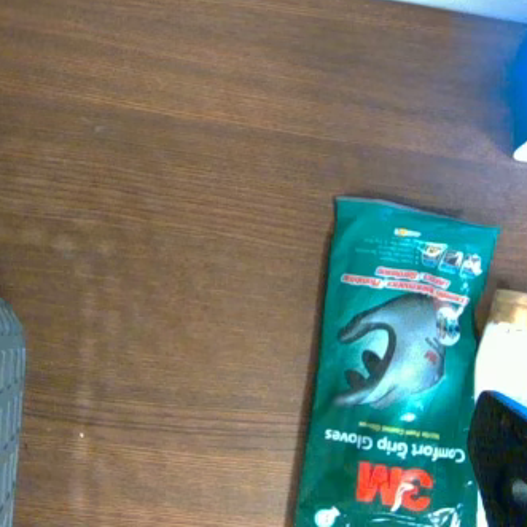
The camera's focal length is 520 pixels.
[request] What's the distance from the claw tips to the packet at (x=387, y=476)? No need to be exact.
[reply] Approximately 0.37 meters
